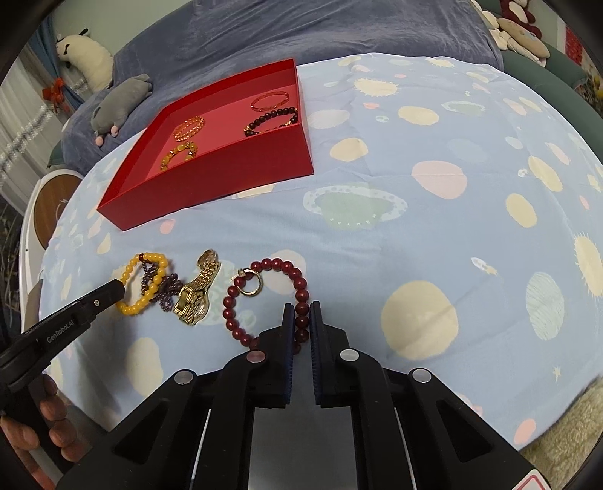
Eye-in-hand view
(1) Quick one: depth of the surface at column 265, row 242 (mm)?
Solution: ~163 millimeters
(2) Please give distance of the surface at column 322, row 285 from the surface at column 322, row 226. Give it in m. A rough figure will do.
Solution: ~0.04 meters
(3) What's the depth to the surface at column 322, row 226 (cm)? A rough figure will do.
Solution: ~16 centimeters
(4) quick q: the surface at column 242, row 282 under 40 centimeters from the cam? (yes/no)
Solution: yes
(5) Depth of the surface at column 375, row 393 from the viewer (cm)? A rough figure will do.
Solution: ~6 centimeters
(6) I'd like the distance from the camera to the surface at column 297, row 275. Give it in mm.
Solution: ~144 millimeters
